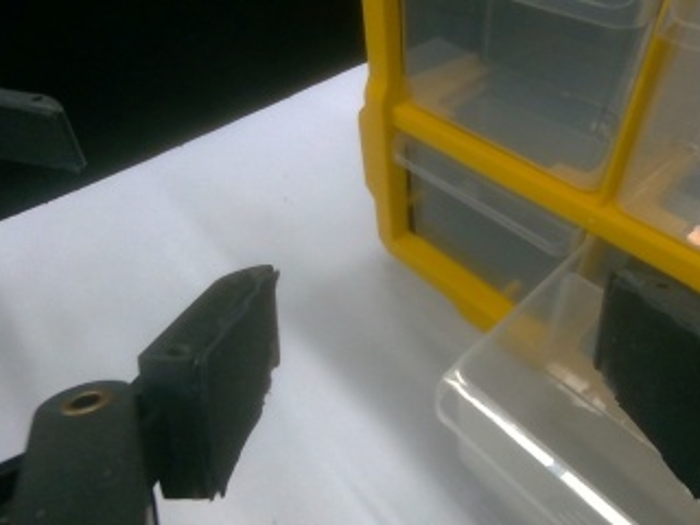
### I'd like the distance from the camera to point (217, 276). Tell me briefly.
Looks like 34.8 centimetres.

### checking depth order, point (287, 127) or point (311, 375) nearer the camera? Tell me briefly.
Point (311, 375) is in front.

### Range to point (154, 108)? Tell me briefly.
I'd estimate 45.1 centimetres.

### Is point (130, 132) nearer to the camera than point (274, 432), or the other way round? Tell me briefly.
Point (274, 432) is the nearer one.

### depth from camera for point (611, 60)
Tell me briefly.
About 15.6 centimetres.

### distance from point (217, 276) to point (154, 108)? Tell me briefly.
It's about 20.2 centimetres.

